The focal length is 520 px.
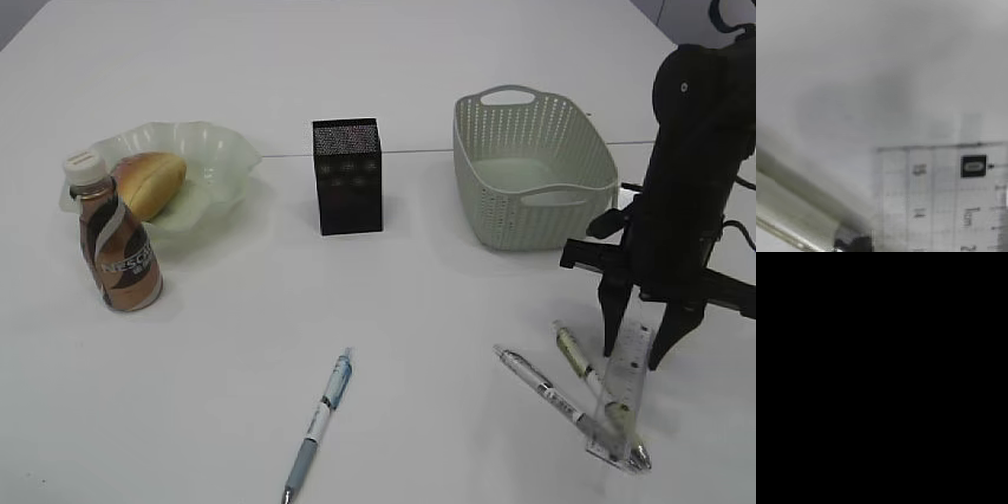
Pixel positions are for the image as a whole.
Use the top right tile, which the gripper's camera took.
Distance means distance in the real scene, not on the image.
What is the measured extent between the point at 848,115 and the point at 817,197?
28 mm

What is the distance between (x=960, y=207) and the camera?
109mm

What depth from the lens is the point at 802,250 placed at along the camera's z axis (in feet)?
0.490

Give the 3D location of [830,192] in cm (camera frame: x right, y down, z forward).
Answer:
(-1.4, 1.8, 14.4)

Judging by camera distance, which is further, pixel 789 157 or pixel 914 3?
pixel 789 157

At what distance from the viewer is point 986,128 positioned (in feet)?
0.426

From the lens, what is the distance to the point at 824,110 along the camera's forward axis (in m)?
0.130

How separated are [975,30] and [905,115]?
1.10 inches

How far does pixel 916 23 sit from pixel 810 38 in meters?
0.024

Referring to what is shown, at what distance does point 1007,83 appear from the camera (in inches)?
4.83

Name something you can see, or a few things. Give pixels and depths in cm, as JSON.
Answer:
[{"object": "ruler", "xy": [949, 215], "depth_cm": 10.9}]

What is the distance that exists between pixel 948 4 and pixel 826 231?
0.229ft

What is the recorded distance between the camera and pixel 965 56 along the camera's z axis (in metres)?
0.120

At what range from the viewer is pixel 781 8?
0.117 metres

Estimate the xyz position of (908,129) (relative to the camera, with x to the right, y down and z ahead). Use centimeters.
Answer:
(0.7, 0.1, 13.2)

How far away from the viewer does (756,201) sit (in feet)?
0.453
